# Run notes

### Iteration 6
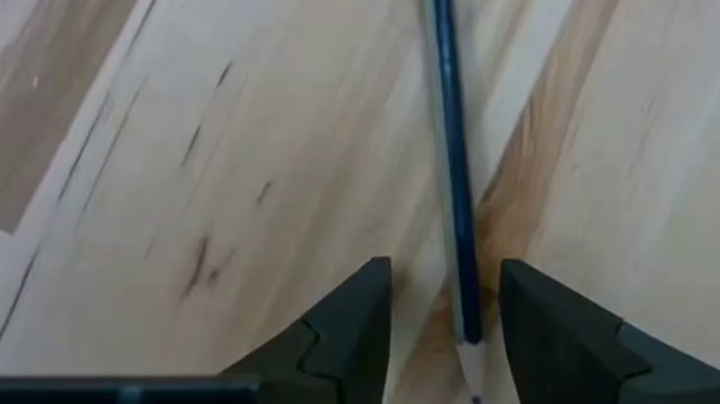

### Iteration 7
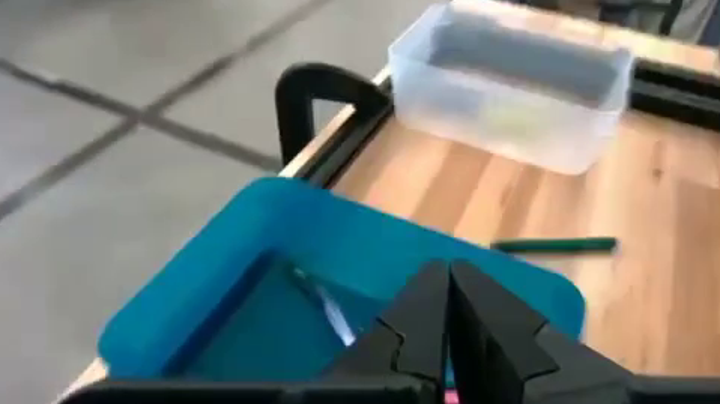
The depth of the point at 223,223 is 25.9 centimeters.
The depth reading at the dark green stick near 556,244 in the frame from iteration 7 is 31.9 centimeters.
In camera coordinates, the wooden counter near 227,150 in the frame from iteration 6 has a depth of 10.8 centimeters.
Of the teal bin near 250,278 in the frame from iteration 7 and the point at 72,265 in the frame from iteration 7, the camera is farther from the point at 72,265 in the frame from iteration 7.
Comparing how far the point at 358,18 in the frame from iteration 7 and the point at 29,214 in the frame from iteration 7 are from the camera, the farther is the point at 358,18 in the frame from iteration 7.
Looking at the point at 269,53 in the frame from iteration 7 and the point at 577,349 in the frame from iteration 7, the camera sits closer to the point at 577,349 in the frame from iteration 7.
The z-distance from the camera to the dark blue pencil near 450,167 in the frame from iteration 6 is 10.5 centimeters.
